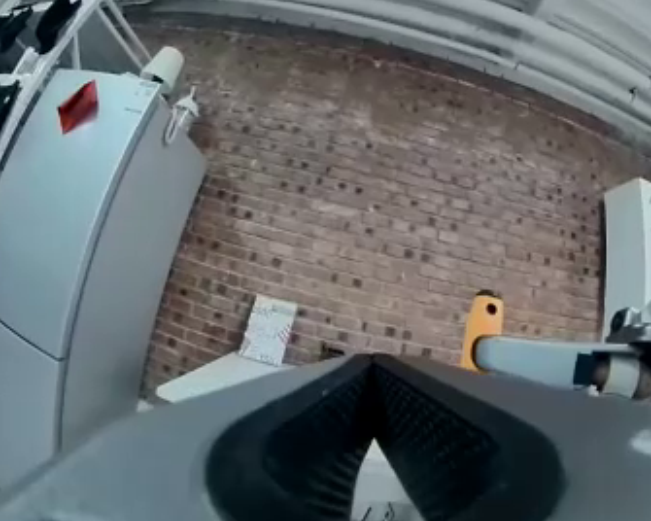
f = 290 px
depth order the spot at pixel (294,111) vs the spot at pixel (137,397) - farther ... the spot at pixel (294,111)
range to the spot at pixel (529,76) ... 1.3 m
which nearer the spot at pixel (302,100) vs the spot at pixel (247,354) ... the spot at pixel (247,354)
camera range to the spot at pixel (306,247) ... 1.3 m
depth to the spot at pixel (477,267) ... 1.3 m
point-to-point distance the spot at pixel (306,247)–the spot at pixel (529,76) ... 1.7 m
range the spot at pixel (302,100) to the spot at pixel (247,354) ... 1.2 m
